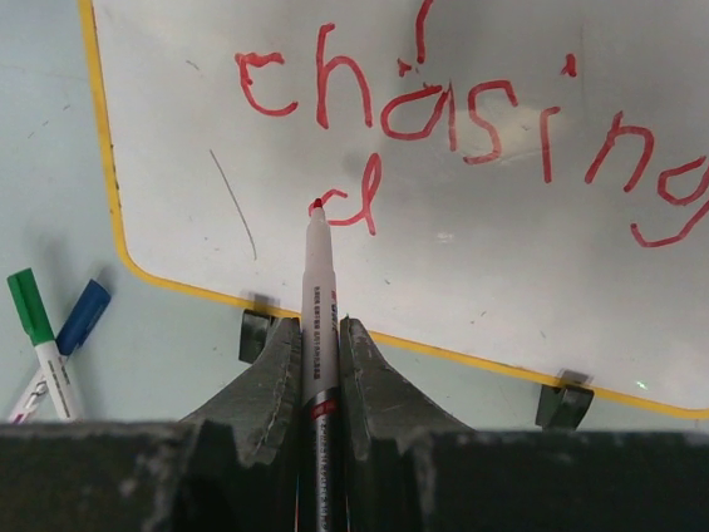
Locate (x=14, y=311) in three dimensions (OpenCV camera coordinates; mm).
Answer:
(-189, 25, 286)

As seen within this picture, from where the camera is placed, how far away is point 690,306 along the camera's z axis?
218 millimetres

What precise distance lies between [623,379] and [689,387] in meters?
0.03

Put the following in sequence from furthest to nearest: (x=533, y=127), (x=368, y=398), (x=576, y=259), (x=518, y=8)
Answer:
(x=576, y=259)
(x=533, y=127)
(x=518, y=8)
(x=368, y=398)

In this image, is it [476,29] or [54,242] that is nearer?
[476,29]

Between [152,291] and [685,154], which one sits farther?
[152,291]

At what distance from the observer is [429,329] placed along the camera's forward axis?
247mm

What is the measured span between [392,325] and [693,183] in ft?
0.42

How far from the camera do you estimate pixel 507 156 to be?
19.4cm

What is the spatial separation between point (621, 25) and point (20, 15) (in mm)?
342

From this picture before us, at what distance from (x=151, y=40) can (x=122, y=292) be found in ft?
0.48

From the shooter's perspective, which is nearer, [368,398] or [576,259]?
[368,398]

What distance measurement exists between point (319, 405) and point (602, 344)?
17.3cm

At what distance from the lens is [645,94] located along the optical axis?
0.17m

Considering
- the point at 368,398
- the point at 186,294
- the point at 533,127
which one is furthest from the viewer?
the point at 186,294

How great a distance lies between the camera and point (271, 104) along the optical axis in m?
0.20

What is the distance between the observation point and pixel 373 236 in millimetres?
223

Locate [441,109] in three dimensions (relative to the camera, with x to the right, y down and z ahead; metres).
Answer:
(0.029, -0.054, 0.188)

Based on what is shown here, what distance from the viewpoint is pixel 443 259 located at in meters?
0.22

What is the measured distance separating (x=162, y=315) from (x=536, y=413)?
200 millimetres

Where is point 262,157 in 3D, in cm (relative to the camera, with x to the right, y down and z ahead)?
(-3.6, -4.3, 21.0)

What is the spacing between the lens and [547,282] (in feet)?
0.73

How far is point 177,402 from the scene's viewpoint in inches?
10.83
